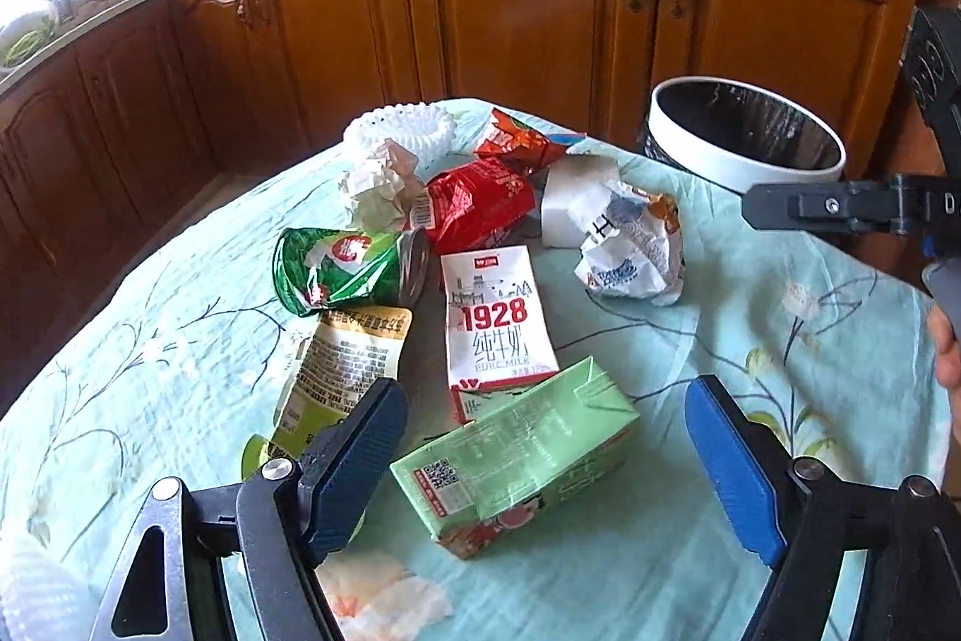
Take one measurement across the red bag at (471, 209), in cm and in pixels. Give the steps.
Physical span ≈ 5.5 cm
Endpoints: (438, 175), (501, 239)
Apparent span = √((501 − 438)² + (239 − 175)²) = 90 px
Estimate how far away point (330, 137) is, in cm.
97.5
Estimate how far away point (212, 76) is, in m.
0.92
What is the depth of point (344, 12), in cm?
72.7
